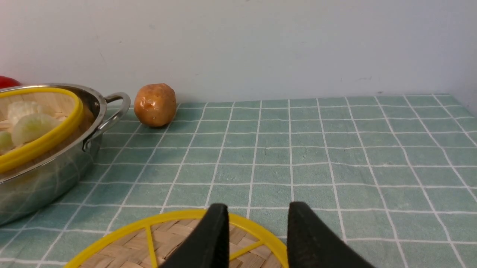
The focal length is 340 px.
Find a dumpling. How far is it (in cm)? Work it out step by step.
Pixel: (20, 108)
Edges: (7, 115), (46, 106)
Size in pixels = sqrt((46 - 7)^2 + (115 - 106)^2) = 40 px
True size ≈ 5.3 cm
Depth = focal length * true size / size in pixels = 340 * 5.3 / 40 = 45.0 cm
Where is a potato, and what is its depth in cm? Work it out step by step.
Pixel: (154, 101)
Edges: (133, 105), (176, 105)
Size in pixels = 176 - 133 = 43 px
True size ≈ 5.9 cm
Depth = focal length * true size / size in pixels = 340 * 5.9 / 43 = 46.7 cm
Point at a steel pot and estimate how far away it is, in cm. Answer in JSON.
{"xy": [32, 188], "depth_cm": 33.2}
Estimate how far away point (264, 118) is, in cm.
50.4
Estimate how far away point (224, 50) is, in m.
0.507
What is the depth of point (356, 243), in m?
0.289
